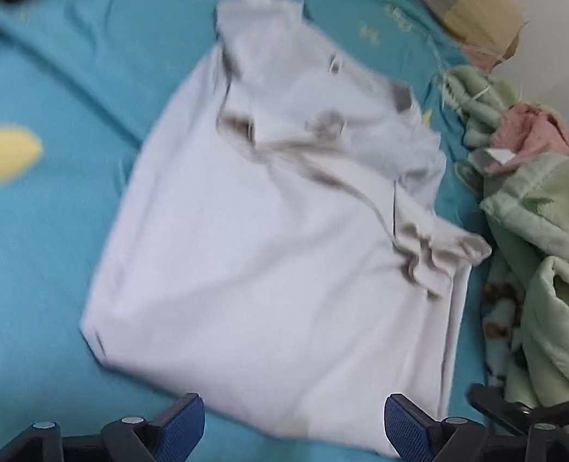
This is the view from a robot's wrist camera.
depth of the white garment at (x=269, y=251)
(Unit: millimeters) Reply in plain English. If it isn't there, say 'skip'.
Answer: The camera is 273mm from the white garment at (x=269, y=251).
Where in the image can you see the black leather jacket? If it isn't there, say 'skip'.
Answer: skip
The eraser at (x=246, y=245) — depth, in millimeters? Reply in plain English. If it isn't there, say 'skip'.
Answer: skip
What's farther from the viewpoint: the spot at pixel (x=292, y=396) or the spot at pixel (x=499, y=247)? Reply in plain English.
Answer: The spot at pixel (x=499, y=247) is further away.
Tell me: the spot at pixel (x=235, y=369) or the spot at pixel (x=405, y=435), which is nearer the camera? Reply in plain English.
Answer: The spot at pixel (x=405, y=435) sits closer.
